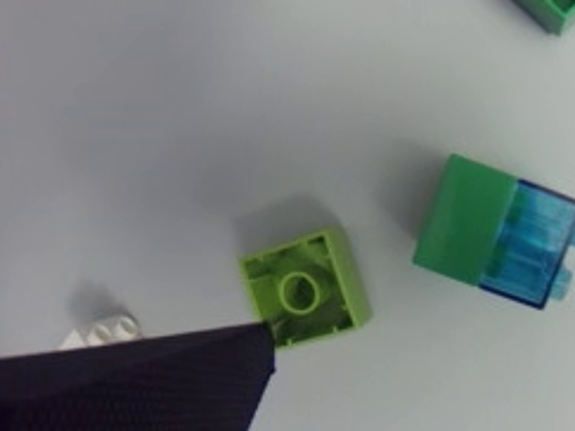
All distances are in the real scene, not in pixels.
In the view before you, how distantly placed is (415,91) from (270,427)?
0.133m

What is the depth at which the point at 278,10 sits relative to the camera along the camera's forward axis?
0.188 metres

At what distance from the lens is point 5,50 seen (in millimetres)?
251

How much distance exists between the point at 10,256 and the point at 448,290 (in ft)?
0.695

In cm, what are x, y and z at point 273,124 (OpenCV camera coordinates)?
(-0.6, -3.2, 18.9)

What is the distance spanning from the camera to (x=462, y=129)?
0.164m

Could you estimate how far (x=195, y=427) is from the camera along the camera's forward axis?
81mm

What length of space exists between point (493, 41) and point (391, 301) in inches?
3.64

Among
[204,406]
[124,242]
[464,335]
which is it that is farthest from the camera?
[124,242]

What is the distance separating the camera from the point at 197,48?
7.92 inches

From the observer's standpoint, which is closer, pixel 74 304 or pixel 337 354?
pixel 337 354

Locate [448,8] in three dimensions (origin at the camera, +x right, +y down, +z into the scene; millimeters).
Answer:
(51, -69, 164)

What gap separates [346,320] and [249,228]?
5.2 cm

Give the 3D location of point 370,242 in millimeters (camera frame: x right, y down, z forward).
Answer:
(27, 9, 177)

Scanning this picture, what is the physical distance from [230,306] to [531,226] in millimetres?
113

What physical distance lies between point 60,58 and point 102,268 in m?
0.098

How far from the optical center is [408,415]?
0.174m

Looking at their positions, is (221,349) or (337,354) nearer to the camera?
(221,349)

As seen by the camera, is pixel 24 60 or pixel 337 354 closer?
pixel 337 354

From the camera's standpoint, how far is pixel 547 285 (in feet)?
0.429

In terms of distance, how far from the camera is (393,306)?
0.174 metres

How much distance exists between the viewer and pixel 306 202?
18.5cm

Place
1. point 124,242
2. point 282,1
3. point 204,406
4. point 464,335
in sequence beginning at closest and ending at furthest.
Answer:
1. point 204,406
2. point 464,335
3. point 282,1
4. point 124,242
